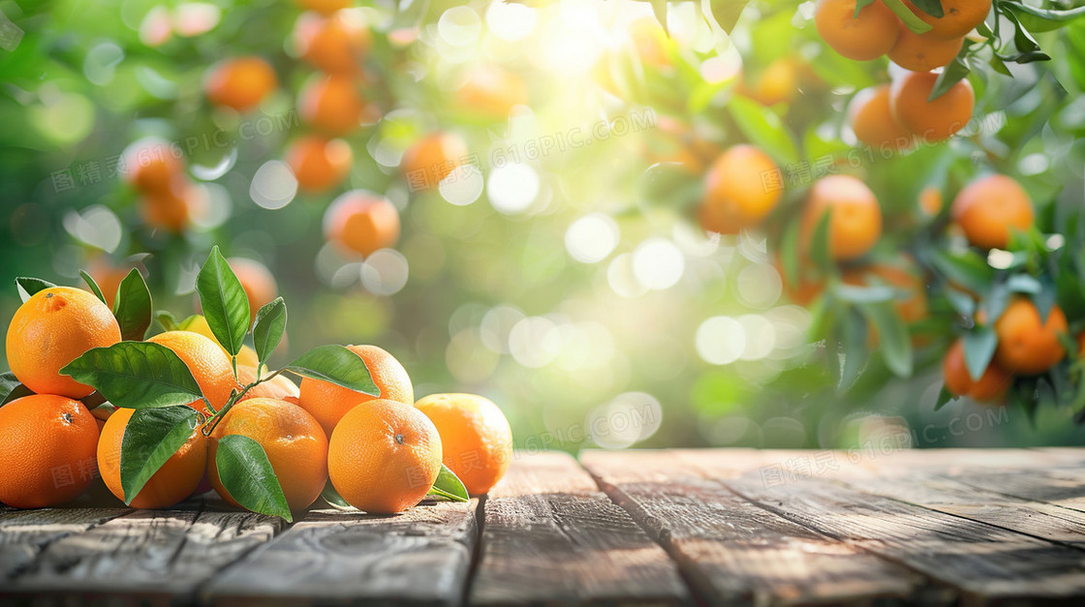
Measure the width of the green leaf seen at (136, 375) from the image. Measure in cm. Digits only. Answer: 3.9
What length does the green leaf seen at (136, 375) have? Measure in cm. Digits only. Answer: 7.7
Tell me the distance between the camera and the green leaf seen at (136, 375). Measure in cm. Digits only. Answer: 51.0
How wide does the hand have to open to take the orange seen at (279, 445)? Measure in cm. Digits only. Answer: 7.2
